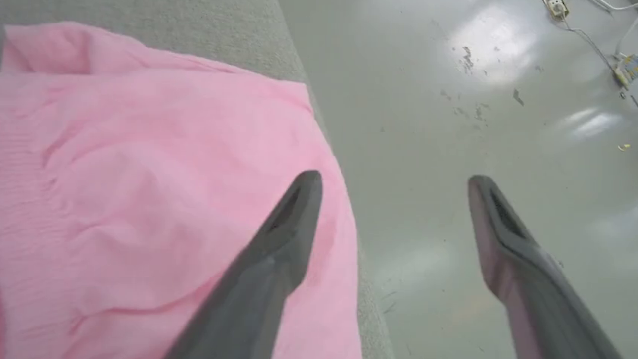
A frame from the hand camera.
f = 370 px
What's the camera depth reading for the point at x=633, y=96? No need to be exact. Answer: 1.53 metres from the camera.
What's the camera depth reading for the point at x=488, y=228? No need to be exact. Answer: 0.09 metres from the camera.
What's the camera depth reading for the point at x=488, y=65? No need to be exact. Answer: 1.07 metres from the camera.
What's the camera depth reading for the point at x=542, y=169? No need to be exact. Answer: 1.03 metres from the camera.
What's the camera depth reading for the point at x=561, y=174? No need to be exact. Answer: 1.07 metres from the camera.
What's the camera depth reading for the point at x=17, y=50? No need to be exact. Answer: 0.17 metres from the camera.
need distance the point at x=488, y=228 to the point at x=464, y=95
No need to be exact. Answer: Close to 0.99 metres.
